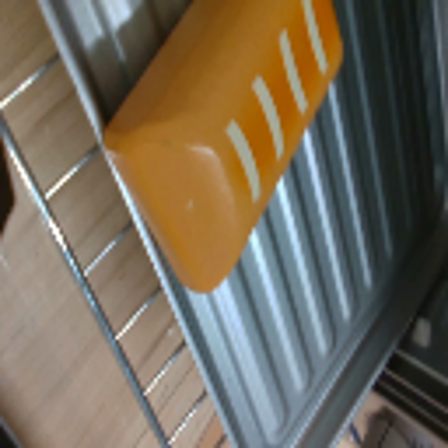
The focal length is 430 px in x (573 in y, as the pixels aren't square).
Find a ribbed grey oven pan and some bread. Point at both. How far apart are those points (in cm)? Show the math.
Ribbed grey oven pan: pixel (334, 299), depth ≈ 23.2 cm
Bread: pixel (218, 131), depth ≈ 12.7 cm
Offset in the image plane ≈ 7.9 cm
Depth offset = 23.2 - 12.7 = 10.5 cm
Straight-line distance = √(offset in the image plane² + depth offset²) = √(7.9² + 10.5²) = 13.1 cm
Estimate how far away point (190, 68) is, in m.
0.129
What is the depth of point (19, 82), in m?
0.223
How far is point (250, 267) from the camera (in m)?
0.192
